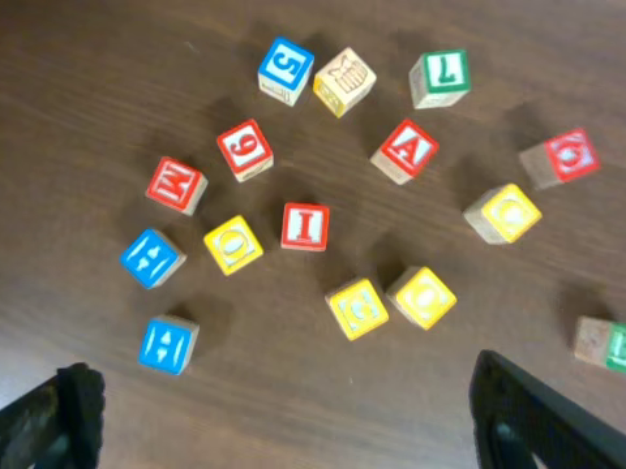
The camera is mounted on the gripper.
### If I'm looking into the lens and want the red numeral cube at 248,154 moved next to the blue-faced cube at 151,258, do I move it to my right or left?
Right.

### To widen the gap between the red numeral cube at 248,154 and the blue-faced cube at 151,258 by nudging only the blue-faced cube at 151,258, which side of the blue-faced cube at 151,258 do you touch, left or right, in the camera's view?
Right.

### Would a line sliding down from the top of the photo reach the blue-faced cube at 151,258 before the red numeral cube at 248,154?
No.

